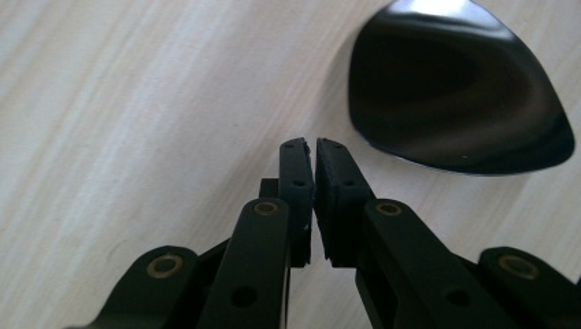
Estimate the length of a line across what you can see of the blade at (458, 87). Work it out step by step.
True span: about 8.5 cm
Endpoints: (348, 87), (552, 87)
Apparent span = 552 - 348 = 204 px
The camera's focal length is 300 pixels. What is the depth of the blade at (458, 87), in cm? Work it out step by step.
Distance from the camera = focal length * true span / apparent span = 300 * 8.5 / 204 = 12.5 cm
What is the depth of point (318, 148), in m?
0.103
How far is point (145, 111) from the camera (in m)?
0.126
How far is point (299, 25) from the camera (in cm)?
12.9
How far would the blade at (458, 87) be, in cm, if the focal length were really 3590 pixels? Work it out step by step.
Distance from the camera = focal length * true span / apparent span = 3590 * 8.5 / 204 = 149.6 cm
